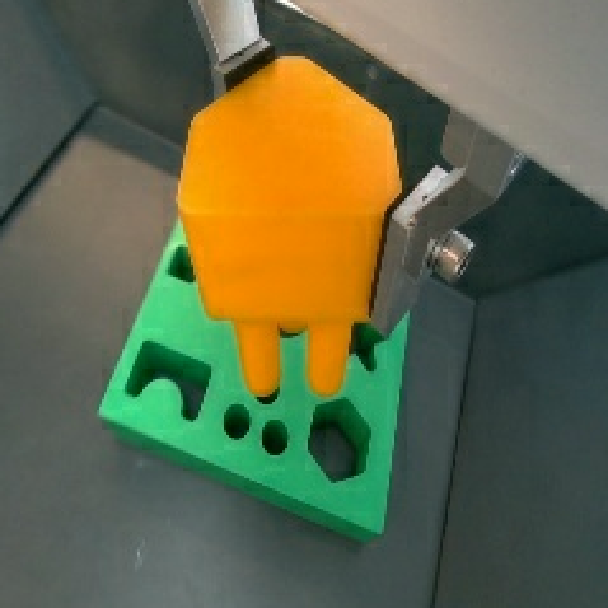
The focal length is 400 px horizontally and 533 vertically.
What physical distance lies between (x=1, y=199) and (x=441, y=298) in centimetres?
48.0

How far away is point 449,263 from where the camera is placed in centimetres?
10.9

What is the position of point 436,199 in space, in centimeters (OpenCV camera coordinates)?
(3.4, -2.0, 10.3)

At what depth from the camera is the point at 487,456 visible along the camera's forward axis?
0.35 metres

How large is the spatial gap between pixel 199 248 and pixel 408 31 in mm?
72

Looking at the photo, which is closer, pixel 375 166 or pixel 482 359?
pixel 375 166

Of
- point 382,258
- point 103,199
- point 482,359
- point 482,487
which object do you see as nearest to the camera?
point 382,258

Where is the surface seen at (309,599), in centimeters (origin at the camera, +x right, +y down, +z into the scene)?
(0.4, 17.9, 31.8)

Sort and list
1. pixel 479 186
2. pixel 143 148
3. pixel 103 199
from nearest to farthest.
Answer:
pixel 479 186, pixel 103 199, pixel 143 148

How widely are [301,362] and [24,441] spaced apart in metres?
0.24

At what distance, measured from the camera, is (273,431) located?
333 millimetres

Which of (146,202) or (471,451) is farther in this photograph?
(146,202)

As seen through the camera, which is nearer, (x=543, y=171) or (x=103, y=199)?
(x=543, y=171)

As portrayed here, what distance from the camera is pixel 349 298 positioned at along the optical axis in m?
0.13

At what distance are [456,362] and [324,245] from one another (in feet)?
1.13

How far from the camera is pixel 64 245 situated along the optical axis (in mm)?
410

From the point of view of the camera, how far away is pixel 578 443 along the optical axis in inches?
12.26

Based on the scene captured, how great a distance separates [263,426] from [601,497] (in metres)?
0.25

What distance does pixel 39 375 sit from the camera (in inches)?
14.04

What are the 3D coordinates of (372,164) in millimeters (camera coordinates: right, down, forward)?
(20, -31, 116)

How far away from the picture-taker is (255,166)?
4.47 inches

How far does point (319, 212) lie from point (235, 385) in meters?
0.23

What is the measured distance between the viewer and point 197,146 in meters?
0.12
